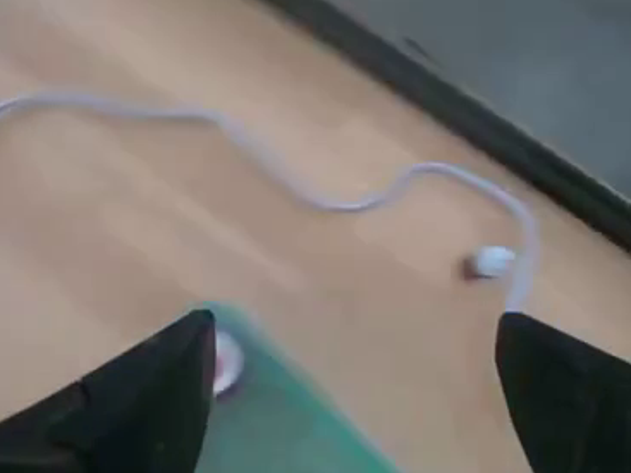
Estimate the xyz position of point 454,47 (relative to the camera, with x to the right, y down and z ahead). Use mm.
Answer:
(102, -138, 419)

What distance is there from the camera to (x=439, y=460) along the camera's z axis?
0.337 metres

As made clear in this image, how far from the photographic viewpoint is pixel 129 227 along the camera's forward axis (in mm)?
357

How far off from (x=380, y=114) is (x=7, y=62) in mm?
252

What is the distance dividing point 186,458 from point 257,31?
361mm

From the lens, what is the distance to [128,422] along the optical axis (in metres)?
0.065

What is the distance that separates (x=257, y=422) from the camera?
332 millimetres

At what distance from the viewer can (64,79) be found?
0.379 meters

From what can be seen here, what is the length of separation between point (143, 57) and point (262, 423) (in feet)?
0.831

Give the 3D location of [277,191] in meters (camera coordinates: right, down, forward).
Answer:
(-0.025, -0.029, 0.372)

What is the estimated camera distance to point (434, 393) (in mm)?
348

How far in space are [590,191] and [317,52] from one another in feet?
0.688

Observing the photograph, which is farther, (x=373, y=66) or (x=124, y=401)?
(x=373, y=66)

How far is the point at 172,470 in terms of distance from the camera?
0.082m

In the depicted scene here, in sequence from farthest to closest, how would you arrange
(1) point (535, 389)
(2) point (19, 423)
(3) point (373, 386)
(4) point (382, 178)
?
(4) point (382, 178) > (3) point (373, 386) > (1) point (535, 389) > (2) point (19, 423)

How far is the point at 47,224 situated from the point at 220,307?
12.0cm

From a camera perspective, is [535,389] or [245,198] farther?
[245,198]

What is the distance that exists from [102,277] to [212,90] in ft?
0.471

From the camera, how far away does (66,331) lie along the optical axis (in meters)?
0.336

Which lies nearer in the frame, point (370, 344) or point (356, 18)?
point (370, 344)

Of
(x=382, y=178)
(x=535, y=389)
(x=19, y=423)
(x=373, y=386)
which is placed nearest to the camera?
(x=19, y=423)

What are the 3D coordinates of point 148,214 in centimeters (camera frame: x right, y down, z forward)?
(-10.5, -1.4, 36.0)

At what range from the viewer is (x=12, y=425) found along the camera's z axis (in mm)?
64
